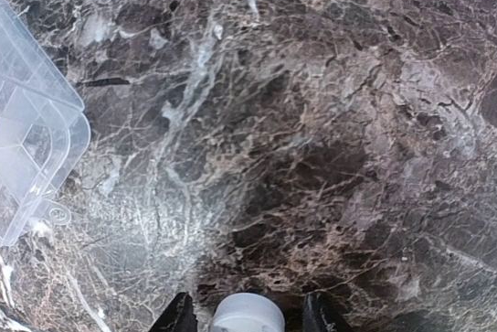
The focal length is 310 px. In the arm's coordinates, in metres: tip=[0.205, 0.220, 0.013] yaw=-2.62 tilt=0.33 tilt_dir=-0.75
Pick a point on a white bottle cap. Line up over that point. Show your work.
White bottle cap: pixel (247, 327)
Where the gripper would land: (250, 306)
Offset right in the image ≈ 0.000 m
Offset up in the image ≈ -0.002 m
Image right, in the arm's axes = (cos(yaw), sin(yaw)) = (cos(-2.62), sin(-2.62)) = (-0.867, -0.498)
Image up, in the arm's axes = (-sin(yaw), cos(yaw)) = (0.498, -0.867)
Move = offset right × image right + offset up × image up = 0.000 × (-0.867, -0.498) + (-0.002) × (0.498, -0.867) = (-0.001, 0.002) m
Goal = tip + move = (0.205, 0.220) + (-0.001, 0.002) = (0.204, 0.222) m
Length of the move = √((-0.001)² + 0.002²) = 0.002 m
Already lined up (within 0.02 m)? 0.002 < 0.02, so yes
